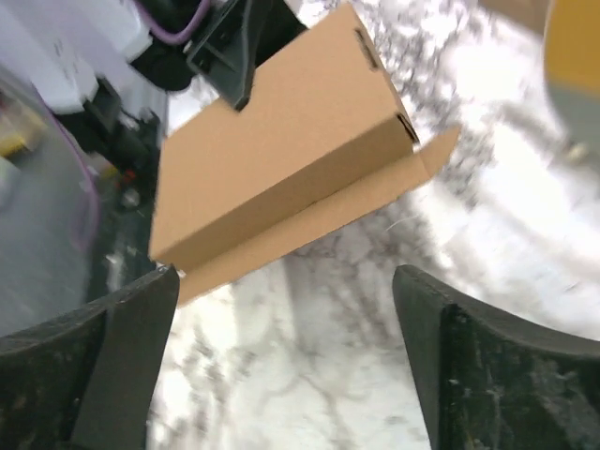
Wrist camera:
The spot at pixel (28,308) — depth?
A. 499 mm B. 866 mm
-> A. 499 mm
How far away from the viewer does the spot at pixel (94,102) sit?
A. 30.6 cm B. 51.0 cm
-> B. 51.0 cm
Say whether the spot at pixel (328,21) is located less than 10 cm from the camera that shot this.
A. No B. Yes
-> A. No
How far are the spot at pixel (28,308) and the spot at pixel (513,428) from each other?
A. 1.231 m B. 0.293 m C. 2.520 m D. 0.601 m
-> D. 0.601 m
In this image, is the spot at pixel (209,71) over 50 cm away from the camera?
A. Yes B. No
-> B. No
